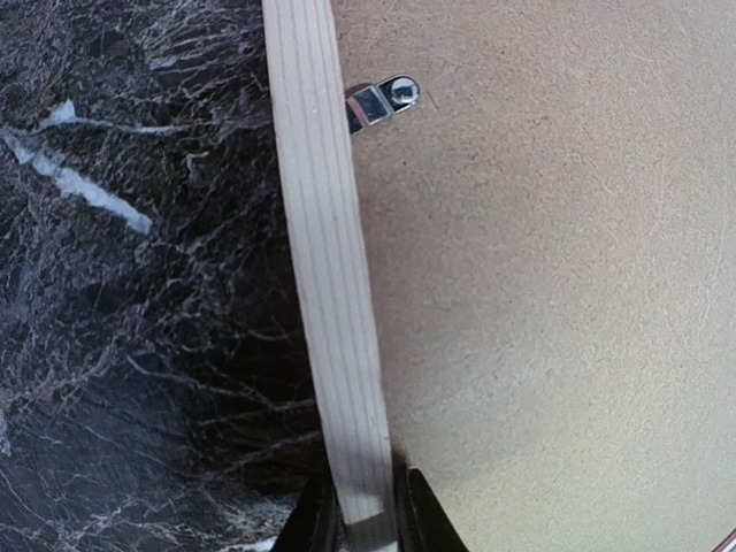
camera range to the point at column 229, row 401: 9.5 cm
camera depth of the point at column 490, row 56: 9.1 cm
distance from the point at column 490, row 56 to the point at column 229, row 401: 11.5 cm
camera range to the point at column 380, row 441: 9.3 cm
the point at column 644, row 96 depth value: 9.8 cm
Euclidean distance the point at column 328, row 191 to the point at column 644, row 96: 11.1 cm
